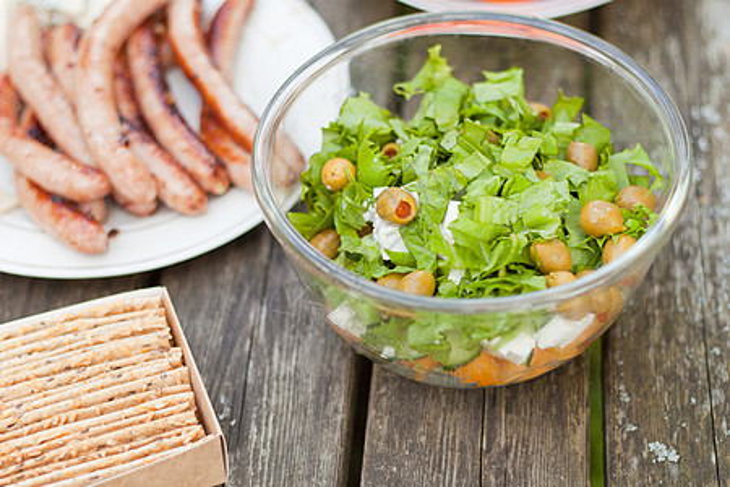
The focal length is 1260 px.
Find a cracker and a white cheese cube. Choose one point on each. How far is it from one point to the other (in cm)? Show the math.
Cracker: pixel (93, 383), depth ≈ 61.3 cm
White cheese cube: pixel (562, 331), depth ≈ 59.8 cm
Offset across the image ≈ 22.8 cm
Depth offset = 61.3 - 59.8 = 1.5 cm
Total distance = √(offset across the image² + depth offset²) = √(22.8² + 1.5²) = 22.8 cm
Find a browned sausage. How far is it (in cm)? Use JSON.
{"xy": [169, 114], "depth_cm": 73.6}
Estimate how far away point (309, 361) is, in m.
0.68
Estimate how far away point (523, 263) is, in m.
0.62
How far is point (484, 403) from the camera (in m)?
0.66
